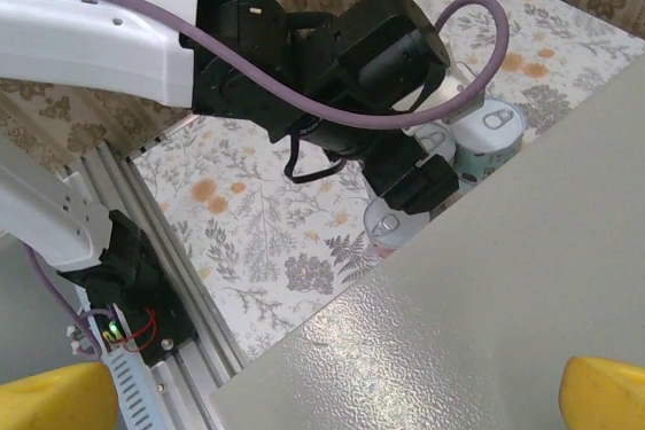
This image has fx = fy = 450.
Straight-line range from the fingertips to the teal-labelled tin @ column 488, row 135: 41.9 centimetres.
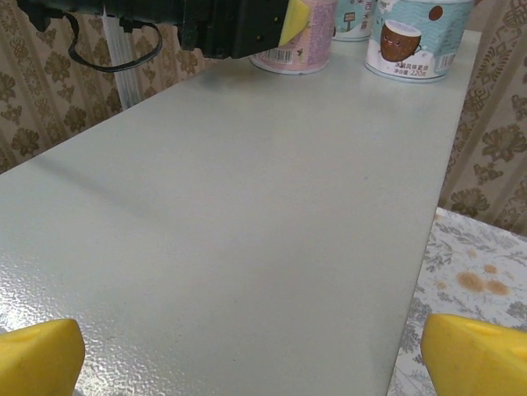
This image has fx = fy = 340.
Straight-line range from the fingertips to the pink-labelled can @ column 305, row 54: 25.9 centimetres.
